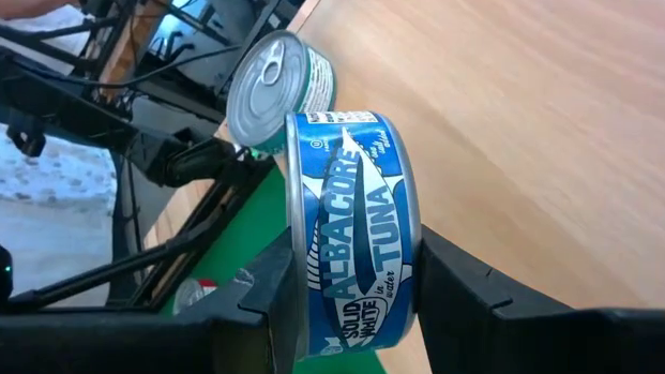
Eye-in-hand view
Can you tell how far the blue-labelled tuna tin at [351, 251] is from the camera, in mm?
About 88 mm from the camera.

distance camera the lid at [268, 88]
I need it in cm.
Roughly 24.2 cm.

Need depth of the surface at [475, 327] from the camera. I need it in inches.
The depth is 2.6 in.

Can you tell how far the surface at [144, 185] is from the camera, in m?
Estimated at 3.003 m.

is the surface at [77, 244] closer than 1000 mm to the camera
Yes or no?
No

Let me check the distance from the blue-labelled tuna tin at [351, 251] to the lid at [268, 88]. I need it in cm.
Best guess: 18.3 cm.

